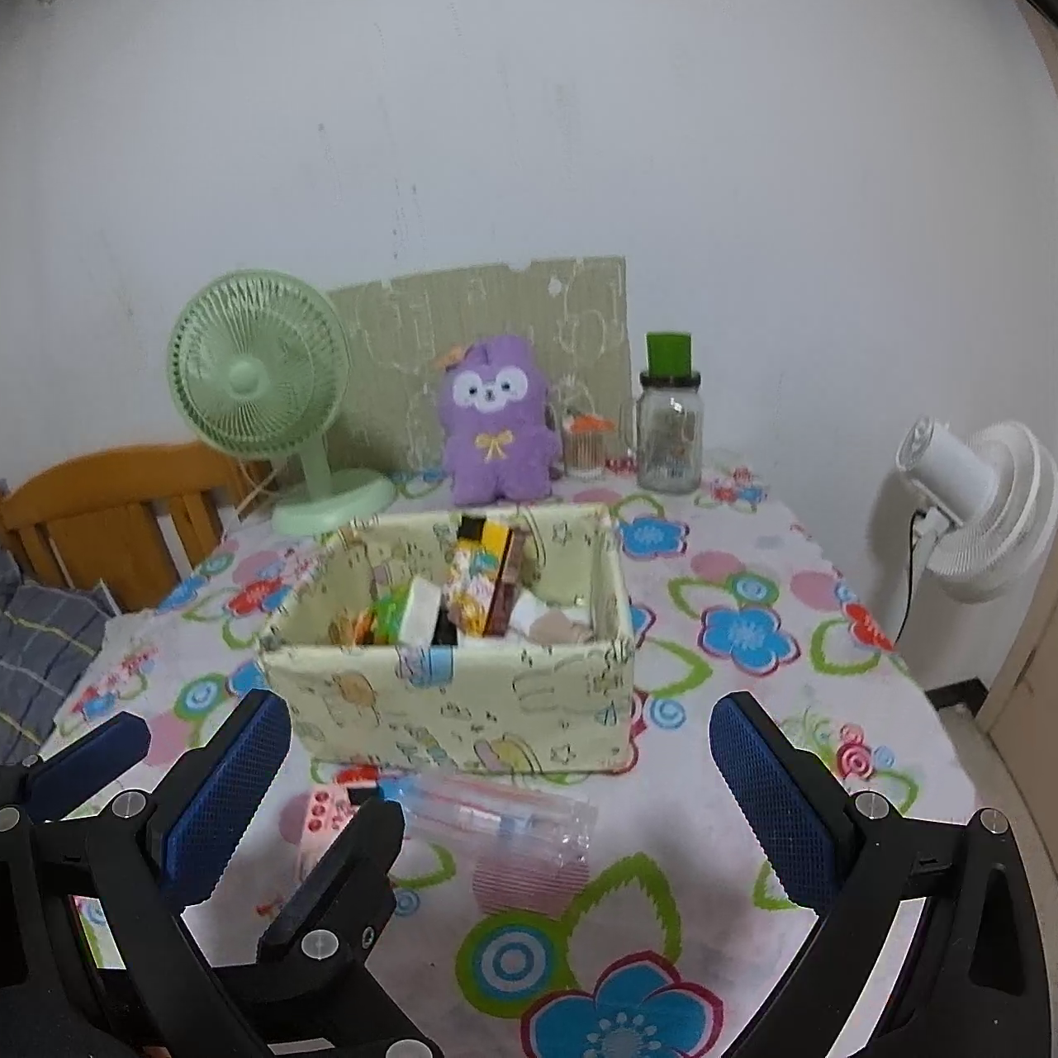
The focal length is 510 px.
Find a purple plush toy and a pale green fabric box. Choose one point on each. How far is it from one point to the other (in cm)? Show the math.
Purple plush toy: at (498, 421), depth ≈ 57.6 cm
Pale green fabric box: at (457, 674), depth ≈ 23.0 cm
Difference across the image ≈ 20.6 cm
Depth difference = 57.6 - 23.0 = 34.6 cm
Distance = √(difference across the image² + depth difference²) = √(20.6² + 34.6²) = 40.3 cm
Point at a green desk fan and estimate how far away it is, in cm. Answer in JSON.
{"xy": [263, 381], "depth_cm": 46.0}
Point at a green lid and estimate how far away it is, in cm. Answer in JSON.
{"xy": [670, 353], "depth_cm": 50.5}
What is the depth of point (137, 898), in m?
0.044
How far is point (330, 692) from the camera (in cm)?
24.5
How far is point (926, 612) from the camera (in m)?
0.795
